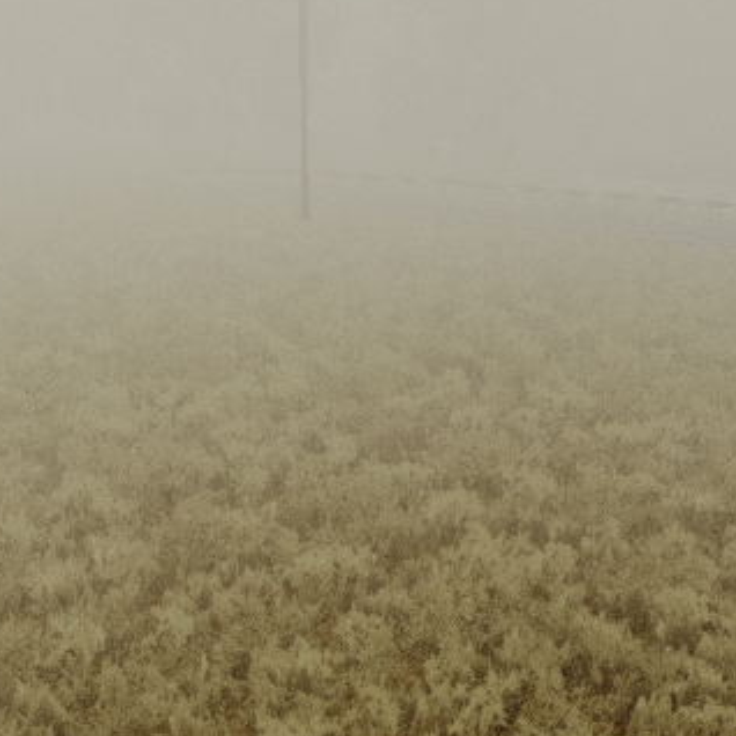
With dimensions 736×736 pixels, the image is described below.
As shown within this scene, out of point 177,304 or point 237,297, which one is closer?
point 177,304

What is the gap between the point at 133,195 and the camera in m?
28.6

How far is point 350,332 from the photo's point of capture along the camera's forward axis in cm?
1313

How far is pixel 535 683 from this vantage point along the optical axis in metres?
4.88

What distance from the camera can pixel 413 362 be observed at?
11.6 m

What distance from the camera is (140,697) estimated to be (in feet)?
15.8

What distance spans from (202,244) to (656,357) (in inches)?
518

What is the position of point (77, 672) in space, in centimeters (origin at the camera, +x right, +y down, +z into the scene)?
(-212, 225, 545)

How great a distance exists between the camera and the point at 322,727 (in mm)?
4678

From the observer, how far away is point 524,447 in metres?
8.89

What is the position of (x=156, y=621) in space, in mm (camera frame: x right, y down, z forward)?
(-1699, 2061, 5988)

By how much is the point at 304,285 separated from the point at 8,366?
6.33m

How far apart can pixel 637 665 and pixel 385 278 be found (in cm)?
1377

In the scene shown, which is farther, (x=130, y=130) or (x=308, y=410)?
(x=130, y=130)

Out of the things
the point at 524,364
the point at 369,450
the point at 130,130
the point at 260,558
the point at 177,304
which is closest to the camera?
the point at 260,558

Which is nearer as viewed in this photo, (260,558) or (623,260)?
(260,558)

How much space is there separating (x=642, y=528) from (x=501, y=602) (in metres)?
1.98

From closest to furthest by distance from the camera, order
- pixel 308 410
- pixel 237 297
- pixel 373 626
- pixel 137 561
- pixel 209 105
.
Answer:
pixel 373 626, pixel 137 561, pixel 308 410, pixel 237 297, pixel 209 105

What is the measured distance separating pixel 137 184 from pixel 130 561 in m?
30.7
